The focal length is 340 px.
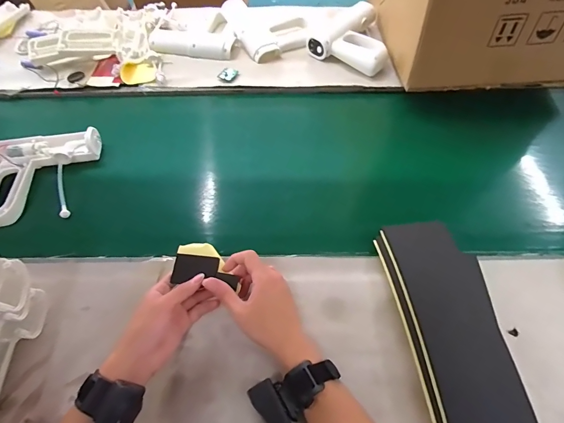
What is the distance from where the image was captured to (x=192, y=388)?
1.331ft

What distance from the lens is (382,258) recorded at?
489 millimetres

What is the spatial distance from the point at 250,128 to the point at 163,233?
27.2cm

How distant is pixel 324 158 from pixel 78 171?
0.475 meters

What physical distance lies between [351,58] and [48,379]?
785mm

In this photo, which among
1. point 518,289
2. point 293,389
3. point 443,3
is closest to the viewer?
point 293,389

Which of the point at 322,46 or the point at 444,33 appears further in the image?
the point at 322,46

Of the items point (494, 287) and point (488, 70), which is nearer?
point (494, 287)

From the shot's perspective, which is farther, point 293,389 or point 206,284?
point 206,284

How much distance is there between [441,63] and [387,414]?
59.2cm

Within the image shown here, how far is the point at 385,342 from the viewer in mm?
433

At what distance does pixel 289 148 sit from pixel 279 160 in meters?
0.033

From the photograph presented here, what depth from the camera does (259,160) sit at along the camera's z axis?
25.78 inches

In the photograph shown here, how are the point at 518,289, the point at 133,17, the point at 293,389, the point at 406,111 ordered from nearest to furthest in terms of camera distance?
1. the point at 293,389
2. the point at 518,289
3. the point at 406,111
4. the point at 133,17

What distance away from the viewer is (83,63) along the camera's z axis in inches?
30.36

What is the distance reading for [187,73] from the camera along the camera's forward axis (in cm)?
76.3

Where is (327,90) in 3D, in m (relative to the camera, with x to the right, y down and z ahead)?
(0.099, -0.266, 0.740)

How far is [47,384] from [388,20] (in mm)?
920

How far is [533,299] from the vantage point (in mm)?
460

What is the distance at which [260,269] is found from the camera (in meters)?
0.424

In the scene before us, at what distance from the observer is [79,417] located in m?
0.345

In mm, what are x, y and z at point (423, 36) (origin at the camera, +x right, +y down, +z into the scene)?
(248, -308, 597)

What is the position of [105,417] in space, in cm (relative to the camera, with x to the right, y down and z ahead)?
(-16.8, 19.6, 31.6)
